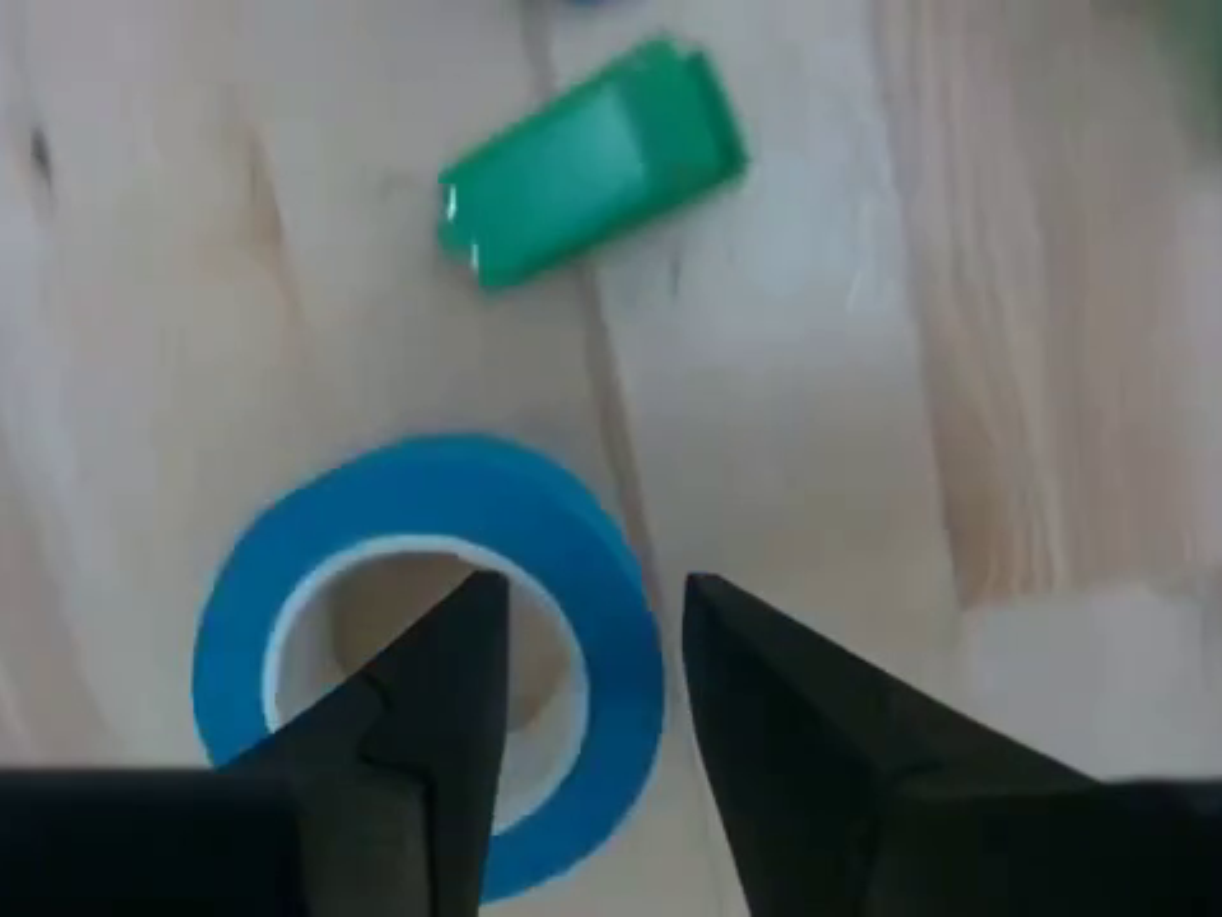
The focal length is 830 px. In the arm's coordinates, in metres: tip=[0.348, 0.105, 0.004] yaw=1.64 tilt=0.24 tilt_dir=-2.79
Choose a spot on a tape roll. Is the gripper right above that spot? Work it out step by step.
Tape roll: at (459, 495)
Going straight down, the gripper lands at: (600, 601)
Error right in the image ≈ -0.018 m
Error up in the image ≈ 0.013 m
Image right, in the arm's axes = (cos(yaw), sin(yaw)) = (cos(1.64), sin(1.64)) = (-0.069, 0.998)
Image up, in the arm's axes = (-sin(yaw), cos(yaw)) = (-0.998, -0.069)
Move = error right · image right + error up · image up = -0.018 · (-0.069, 0.998) + 0.013 · (-0.998, -0.069) = (-0.012, -0.019) m
New position = tip + move = (0.348, 0.105) + (-0.012, -0.019) = (0.336, 0.086) m
Distance to move = √((-0.012)² + (-0.019)²) = 0.022 m
Lined up (within 0.02 m)? 0.022 ≥ 0.02, so no
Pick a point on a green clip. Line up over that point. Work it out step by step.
Green clip: at (630, 143)
Going straight down, the gripper lands at: (600, 601)
Error right in the image ≈ 0.002 m
Error up in the image ≈ 0.056 m
Image right, in the arm's axes = (cos(yaw), sin(yaw)) = (cos(1.64), sin(1.64)) = (-0.069, 0.998)
Image up, in the arm's axes = (-sin(yaw), cos(yaw)) = (-0.998, -0.069)
Move = error right · image right + error up · image up = 0.002 · (-0.069, 0.998) + 0.056 · (-0.998, -0.069) = (-0.056, -0.002) m
New position = tip + move = (0.348, 0.105) + (-0.056, -0.002) = (0.292, 0.103) m
Distance to move = √((-0.056)² + (-0.002)²) = 0.056 m
Already lined up (within 0.02 m)? 0.056 ≥ 0.02, so no
